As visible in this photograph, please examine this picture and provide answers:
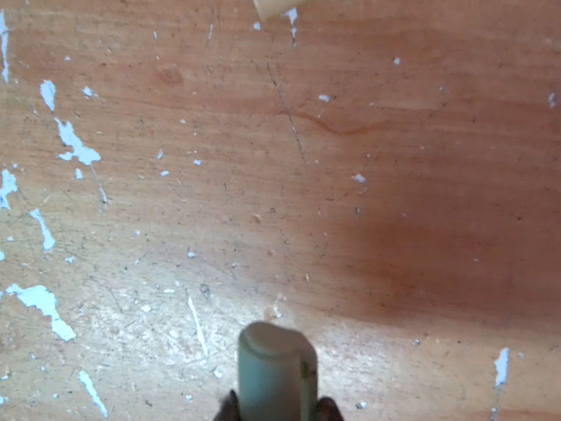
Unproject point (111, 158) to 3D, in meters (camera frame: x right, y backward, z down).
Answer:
(-0.061, -0.146, -0.018)

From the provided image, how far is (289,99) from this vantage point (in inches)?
5.28

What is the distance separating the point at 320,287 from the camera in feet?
0.469

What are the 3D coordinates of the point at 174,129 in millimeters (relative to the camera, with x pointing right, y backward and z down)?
(-37, -141, -27)

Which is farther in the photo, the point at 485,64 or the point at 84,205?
the point at 84,205

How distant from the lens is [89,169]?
14.8 cm

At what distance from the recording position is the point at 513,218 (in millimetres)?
130

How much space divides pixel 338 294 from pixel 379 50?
0.077 metres

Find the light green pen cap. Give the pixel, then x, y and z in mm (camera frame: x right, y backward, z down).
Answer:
(271,358), at (-2, -82, 27)

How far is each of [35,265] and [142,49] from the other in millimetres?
87

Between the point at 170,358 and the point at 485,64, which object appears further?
the point at 170,358

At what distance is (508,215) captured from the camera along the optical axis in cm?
13.1

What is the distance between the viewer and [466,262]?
0.135 m

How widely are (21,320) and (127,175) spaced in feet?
0.235

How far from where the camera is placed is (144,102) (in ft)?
0.463

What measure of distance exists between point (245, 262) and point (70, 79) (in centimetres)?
8.7

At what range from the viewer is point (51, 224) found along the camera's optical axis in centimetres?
15.4
